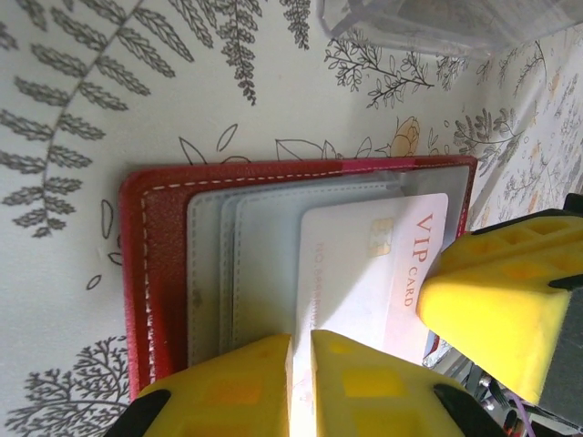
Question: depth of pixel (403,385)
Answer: 6.5 cm

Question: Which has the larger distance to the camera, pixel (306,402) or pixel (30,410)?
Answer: Pixel (306,402)

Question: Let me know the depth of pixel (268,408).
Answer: 5.8 cm

